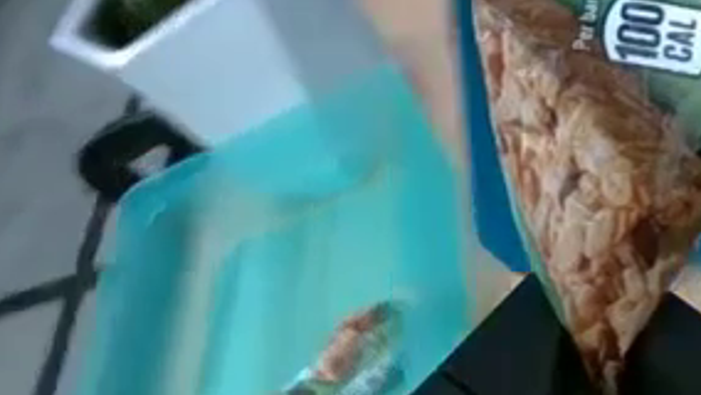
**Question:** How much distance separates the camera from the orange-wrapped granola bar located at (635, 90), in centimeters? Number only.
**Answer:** 7.8

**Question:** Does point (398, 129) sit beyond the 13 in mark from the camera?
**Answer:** Yes

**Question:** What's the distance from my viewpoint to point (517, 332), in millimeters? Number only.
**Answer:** 83

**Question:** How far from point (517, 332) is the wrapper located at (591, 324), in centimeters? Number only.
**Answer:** 0.8

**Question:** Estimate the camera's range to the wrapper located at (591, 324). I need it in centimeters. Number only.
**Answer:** 8.4

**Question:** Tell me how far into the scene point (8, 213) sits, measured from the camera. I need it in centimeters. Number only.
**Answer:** 275.0

